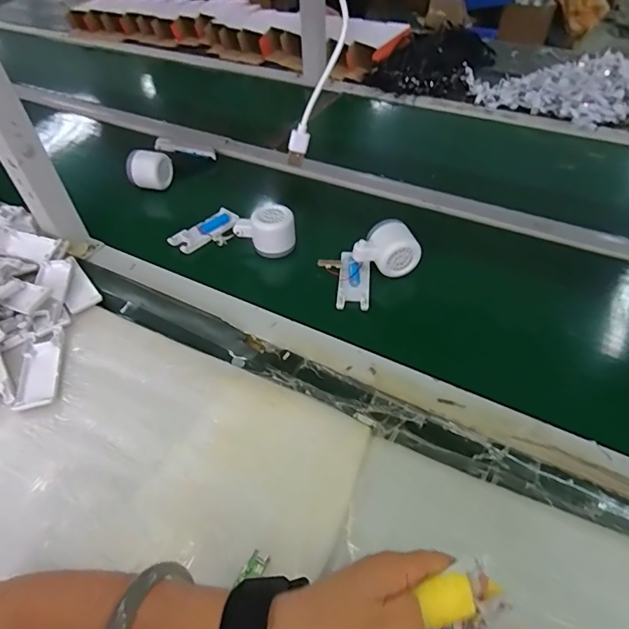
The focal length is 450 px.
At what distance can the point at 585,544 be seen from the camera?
13.98 inches

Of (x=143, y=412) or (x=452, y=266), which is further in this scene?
(x=452, y=266)

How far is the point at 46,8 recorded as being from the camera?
1680 mm

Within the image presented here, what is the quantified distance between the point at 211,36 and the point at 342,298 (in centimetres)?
103.8

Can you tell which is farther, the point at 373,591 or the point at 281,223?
the point at 281,223

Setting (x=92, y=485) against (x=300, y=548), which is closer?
(x=300, y=548)

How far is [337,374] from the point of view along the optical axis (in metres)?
0.481

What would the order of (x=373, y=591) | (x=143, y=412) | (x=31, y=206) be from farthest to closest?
(x=31, y=206) → (x=143, y=412) → (x=373, y=591)

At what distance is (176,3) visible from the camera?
1320mm

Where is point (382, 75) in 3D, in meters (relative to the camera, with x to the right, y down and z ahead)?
(0.154, -0.540, 1.010)

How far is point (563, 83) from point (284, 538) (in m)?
0.949

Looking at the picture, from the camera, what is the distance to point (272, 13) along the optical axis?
1281mm

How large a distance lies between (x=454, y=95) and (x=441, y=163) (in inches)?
5.48

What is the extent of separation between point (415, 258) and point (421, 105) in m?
0.532

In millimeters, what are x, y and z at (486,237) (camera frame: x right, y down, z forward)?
(232, -104, 604)

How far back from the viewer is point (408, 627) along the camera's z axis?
239 millimetres

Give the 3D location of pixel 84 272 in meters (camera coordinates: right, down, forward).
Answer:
(-0.300, -0.055, 0.584)

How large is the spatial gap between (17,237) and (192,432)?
40.7cm

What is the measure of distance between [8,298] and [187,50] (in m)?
1.022

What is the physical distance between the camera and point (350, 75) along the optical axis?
41.27 inches

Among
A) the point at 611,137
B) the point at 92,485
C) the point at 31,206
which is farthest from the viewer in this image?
the point at 611,137

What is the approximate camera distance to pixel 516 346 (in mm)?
546

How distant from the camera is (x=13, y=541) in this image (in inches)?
14.48
